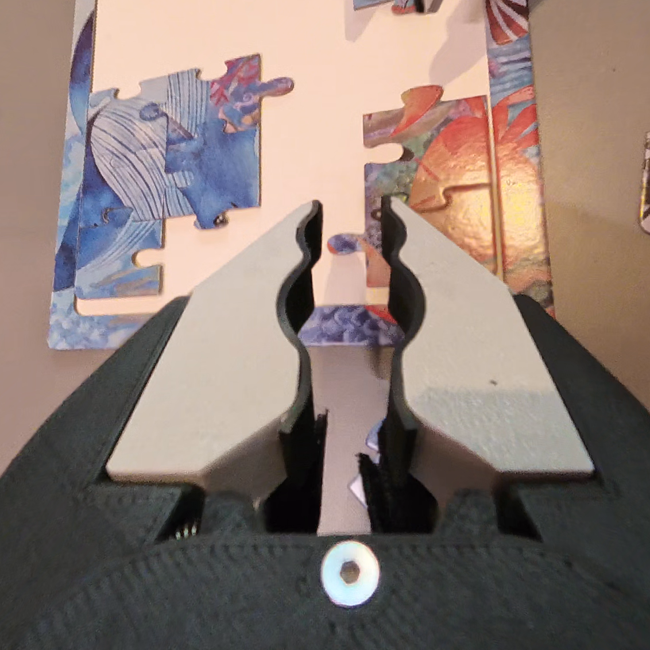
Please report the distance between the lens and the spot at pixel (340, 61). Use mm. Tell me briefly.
Its depth is about 173 mm.

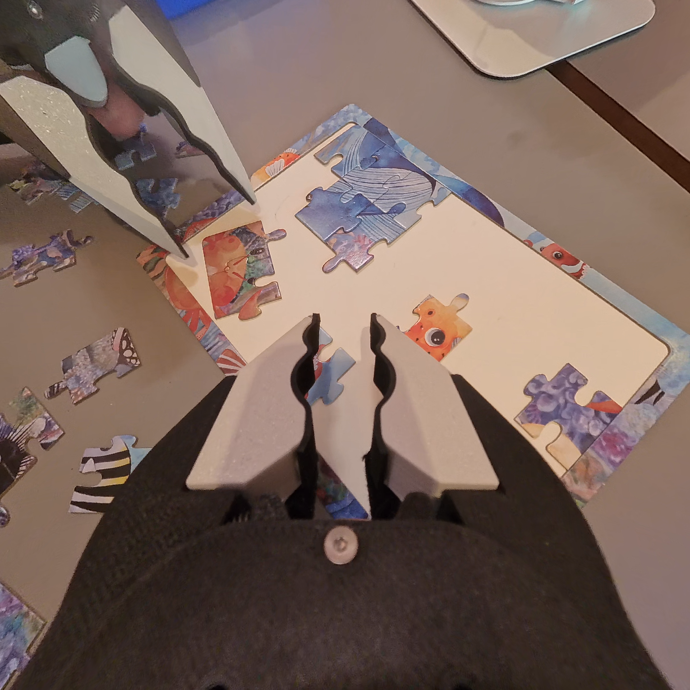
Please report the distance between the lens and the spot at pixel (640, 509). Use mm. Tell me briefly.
Its depth is about 143 mm.

